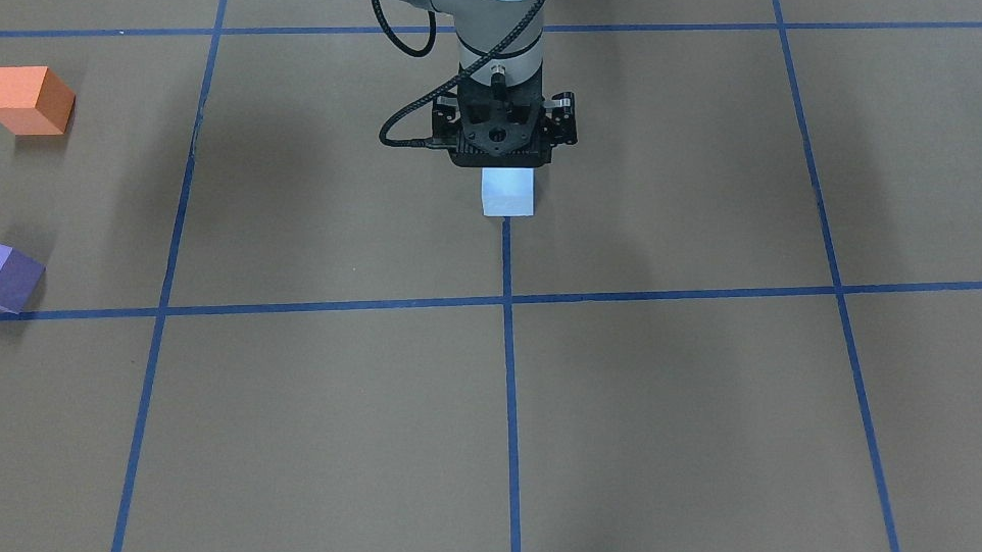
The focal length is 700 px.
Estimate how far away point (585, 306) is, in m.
0.839
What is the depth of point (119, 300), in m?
0.815
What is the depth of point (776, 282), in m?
0.858
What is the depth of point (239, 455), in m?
0.752
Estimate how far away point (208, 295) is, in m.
0.817
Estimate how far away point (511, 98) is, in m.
0.619
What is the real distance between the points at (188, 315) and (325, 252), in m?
0.164
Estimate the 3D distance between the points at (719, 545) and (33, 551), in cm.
69.4
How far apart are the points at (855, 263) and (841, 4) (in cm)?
41.3
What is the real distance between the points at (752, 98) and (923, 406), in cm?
43.9
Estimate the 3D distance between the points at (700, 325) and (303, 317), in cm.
46.4
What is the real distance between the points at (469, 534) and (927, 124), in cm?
78.7
